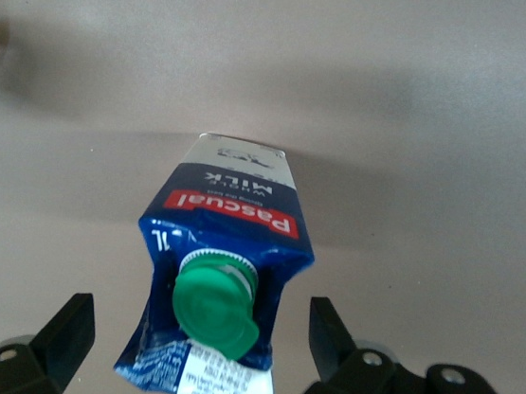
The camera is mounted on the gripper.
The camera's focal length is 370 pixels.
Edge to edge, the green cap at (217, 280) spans 2.9 centimeters.
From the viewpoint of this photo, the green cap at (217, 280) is 12.9 centimeters away.
